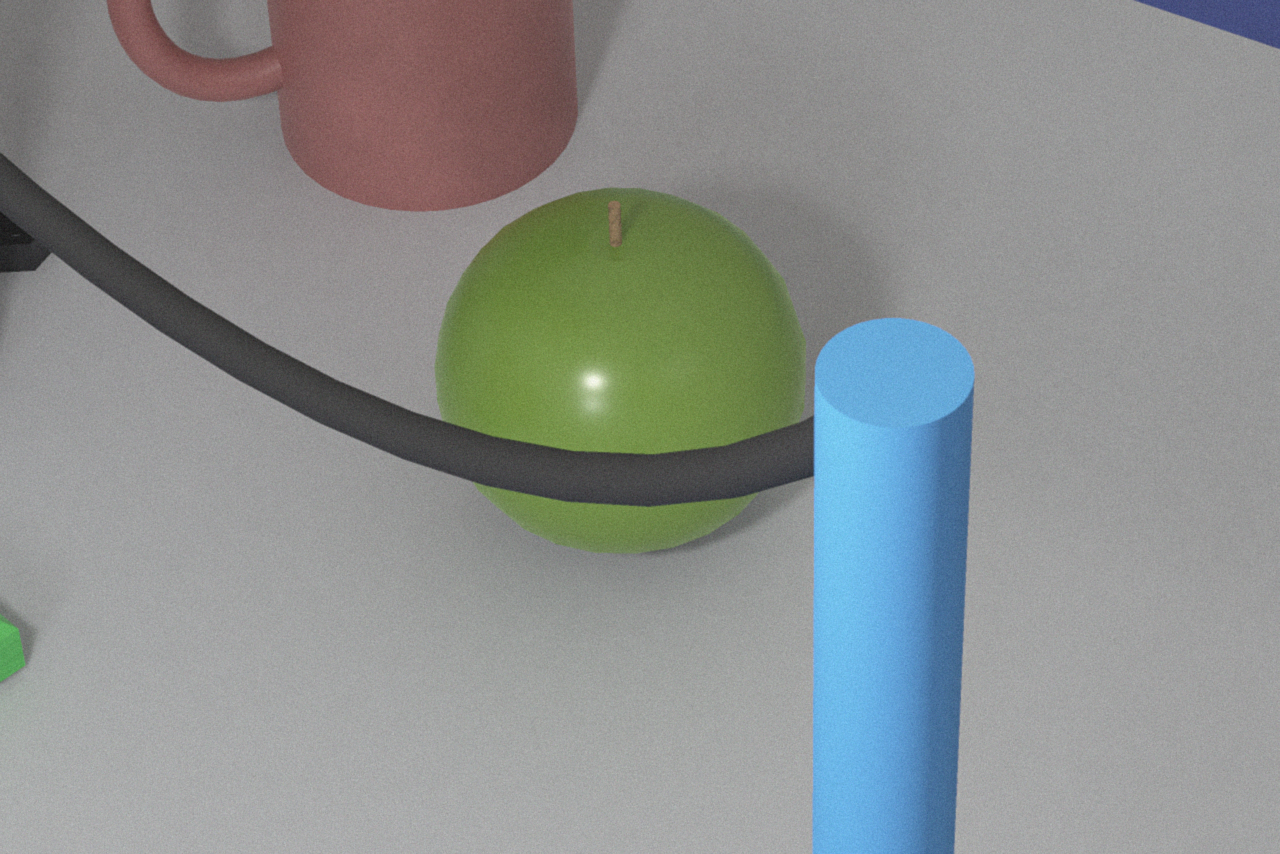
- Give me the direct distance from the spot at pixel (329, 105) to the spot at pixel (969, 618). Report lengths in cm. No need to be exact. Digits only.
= 20
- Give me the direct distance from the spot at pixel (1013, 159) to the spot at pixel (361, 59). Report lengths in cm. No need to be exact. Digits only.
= 15
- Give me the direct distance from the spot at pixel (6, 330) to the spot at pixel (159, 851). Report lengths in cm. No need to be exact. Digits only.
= 16
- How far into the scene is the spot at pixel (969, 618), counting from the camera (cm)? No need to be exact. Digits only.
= 85
